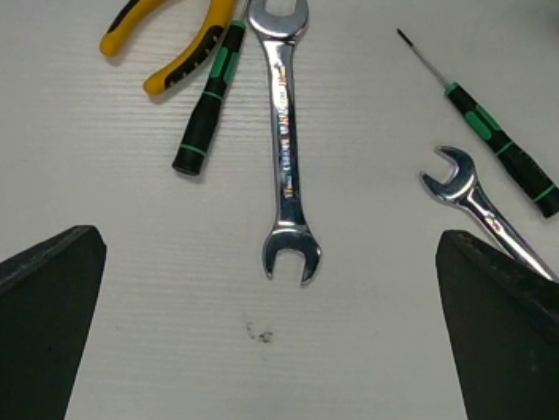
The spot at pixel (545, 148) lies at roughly 0.372 meters from the camera.
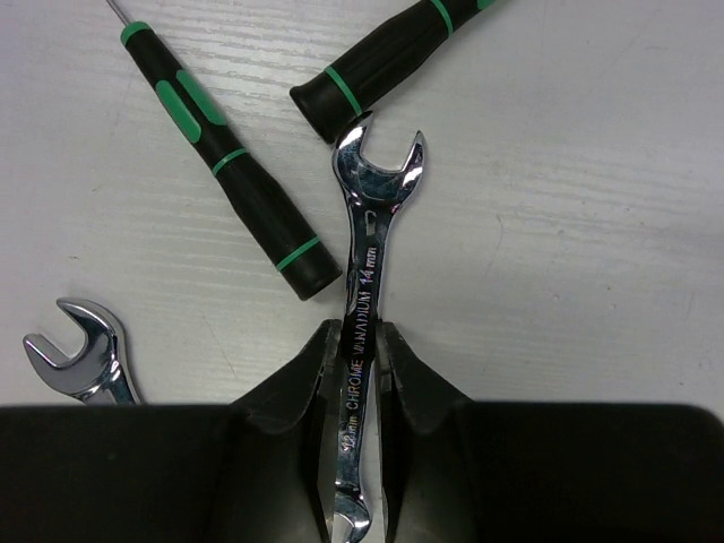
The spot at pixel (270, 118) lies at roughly 0.140 meters from the camera.
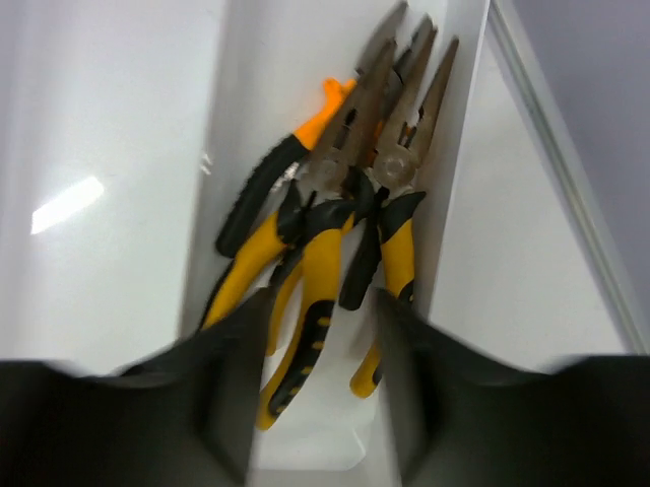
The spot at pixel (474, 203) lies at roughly 0.208 meters from the camera.
